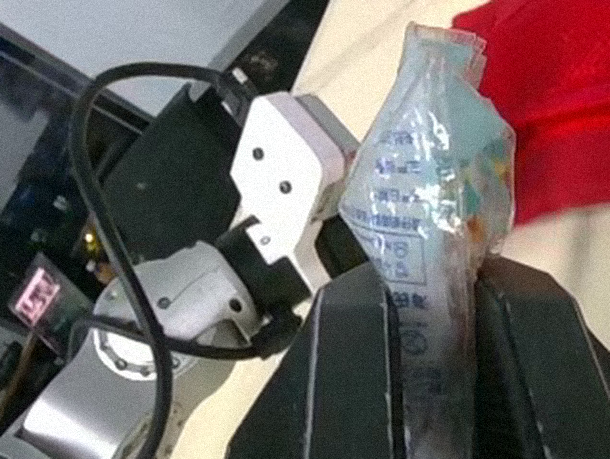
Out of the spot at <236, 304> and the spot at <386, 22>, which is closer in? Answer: The spot at <236, 304>
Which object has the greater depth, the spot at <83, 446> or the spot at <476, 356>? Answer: The spot at <83, 446>
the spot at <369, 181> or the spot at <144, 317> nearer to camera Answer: The spot at <369, 181>
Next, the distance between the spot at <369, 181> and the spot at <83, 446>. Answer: Roughly 0.242 meters
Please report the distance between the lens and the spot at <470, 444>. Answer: Roughly 0.083 meters
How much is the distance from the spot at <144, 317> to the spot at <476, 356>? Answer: Roughly 0.224 meters
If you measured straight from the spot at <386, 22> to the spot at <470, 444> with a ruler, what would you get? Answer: Roughly 0.627 meters
